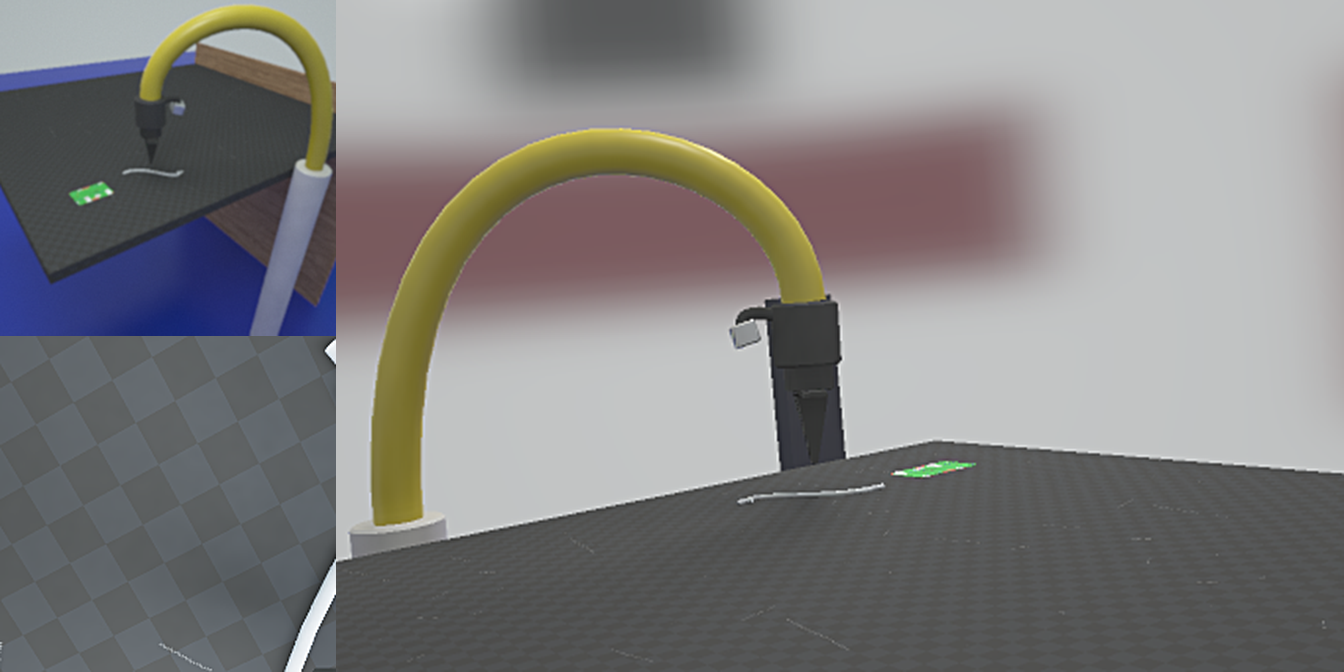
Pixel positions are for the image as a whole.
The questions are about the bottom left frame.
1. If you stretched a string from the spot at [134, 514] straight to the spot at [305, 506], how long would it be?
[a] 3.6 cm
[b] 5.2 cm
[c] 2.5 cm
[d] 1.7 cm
[b] 5.2 cm
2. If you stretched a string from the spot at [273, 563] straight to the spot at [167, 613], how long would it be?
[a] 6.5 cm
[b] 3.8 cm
[b] 3.8 cm
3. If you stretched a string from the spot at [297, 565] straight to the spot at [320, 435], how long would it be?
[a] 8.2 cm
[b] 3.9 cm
[b] 3.9 cm
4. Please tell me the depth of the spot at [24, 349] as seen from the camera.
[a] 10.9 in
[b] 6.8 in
[b] 6.8 in
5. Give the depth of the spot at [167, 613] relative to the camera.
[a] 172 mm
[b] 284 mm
[a] 172 mm
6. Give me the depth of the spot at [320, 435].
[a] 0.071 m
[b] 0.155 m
[b] 0.155 m
